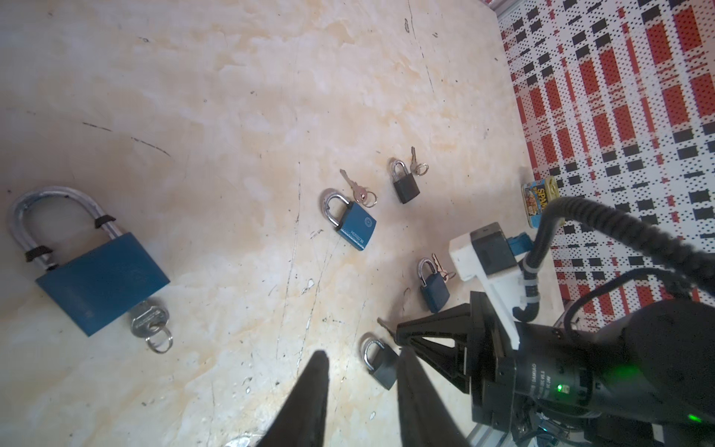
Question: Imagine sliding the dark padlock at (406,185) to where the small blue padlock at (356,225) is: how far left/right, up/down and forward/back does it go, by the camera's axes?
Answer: 6.2 cm to the left; 4.7 cm down; 5.9 cm back

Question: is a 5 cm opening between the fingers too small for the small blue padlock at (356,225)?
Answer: no

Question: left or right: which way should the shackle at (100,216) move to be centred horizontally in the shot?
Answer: right

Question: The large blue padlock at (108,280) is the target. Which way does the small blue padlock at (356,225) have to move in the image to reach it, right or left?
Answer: left

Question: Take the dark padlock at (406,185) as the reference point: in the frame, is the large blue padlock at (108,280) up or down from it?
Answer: down

